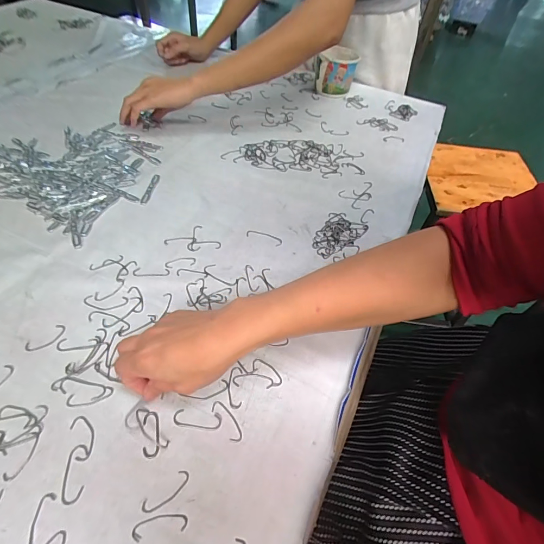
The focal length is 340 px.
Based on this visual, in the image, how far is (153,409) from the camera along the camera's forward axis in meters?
0.32

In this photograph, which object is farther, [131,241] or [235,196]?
[235,196]

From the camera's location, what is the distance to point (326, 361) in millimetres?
356

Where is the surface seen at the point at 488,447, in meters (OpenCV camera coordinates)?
(0.174, 0.141, 0.275)

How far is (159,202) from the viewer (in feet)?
1.65

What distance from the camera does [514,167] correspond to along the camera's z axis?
0.99 metres

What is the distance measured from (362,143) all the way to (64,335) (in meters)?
0.58

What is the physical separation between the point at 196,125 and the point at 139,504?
0.60 m

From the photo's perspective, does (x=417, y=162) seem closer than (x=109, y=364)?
No

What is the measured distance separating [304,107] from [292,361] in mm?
579

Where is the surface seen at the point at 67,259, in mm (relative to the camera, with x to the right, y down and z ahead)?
(-253, -15, 425)

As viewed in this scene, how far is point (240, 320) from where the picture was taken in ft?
0.90

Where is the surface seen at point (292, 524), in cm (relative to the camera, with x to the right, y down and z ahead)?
(1.6, 19.7, 26.7)

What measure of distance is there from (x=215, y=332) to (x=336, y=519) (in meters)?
0.28

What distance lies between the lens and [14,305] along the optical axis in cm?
37.7

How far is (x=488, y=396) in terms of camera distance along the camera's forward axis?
29.4 centimetres

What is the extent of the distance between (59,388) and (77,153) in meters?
0.39

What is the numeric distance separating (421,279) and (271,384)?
17.3 cm

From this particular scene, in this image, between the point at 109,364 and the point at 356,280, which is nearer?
the point at 356,280

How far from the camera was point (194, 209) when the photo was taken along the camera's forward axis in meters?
0.50

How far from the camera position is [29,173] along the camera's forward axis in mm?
505

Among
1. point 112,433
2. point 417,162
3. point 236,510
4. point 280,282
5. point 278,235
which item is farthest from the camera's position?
point 417,162

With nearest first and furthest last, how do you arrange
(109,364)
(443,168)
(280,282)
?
(109,364), (280,282), (443,168)
